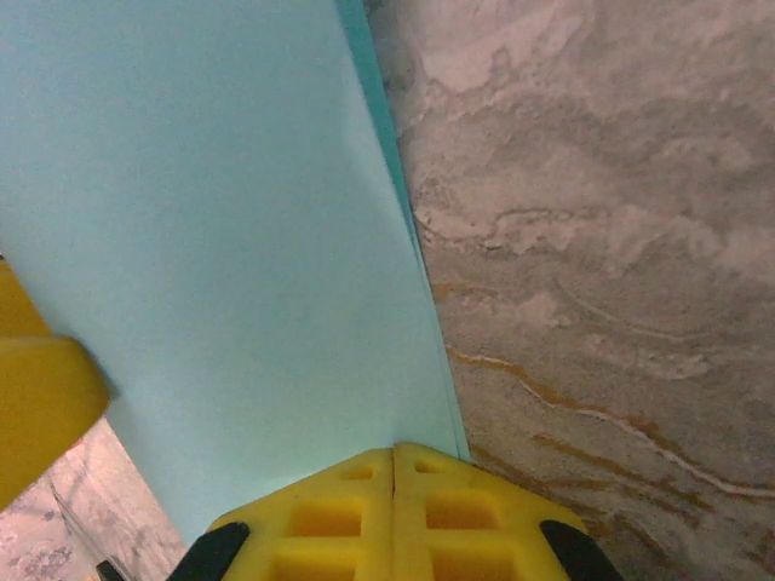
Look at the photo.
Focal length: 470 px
Question: Required end-effector translation to the paper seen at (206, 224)?
Answer: left: 3.9 centimetres, up: 4.3 centimetres, forward: 2.5 centimetres

